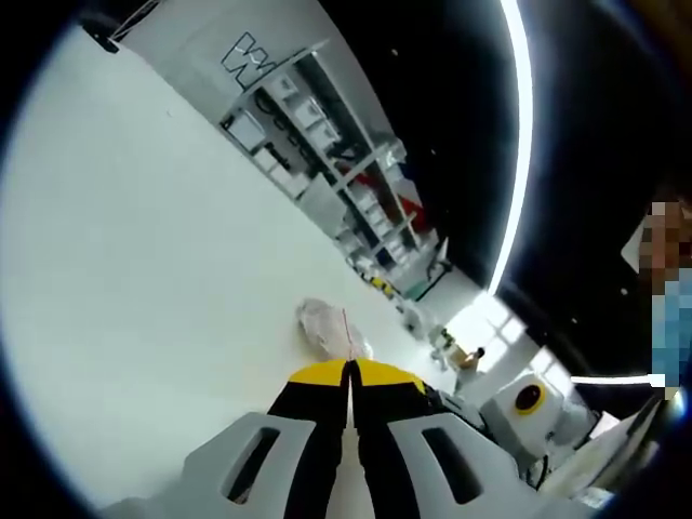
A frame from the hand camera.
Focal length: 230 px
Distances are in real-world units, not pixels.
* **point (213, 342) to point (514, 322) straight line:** 18.4 feet
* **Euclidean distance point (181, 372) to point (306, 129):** 8.2 feet
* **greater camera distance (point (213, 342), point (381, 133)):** Point (381, 133)
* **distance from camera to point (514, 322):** 13.3 feet
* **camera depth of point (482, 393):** 11.8 feet
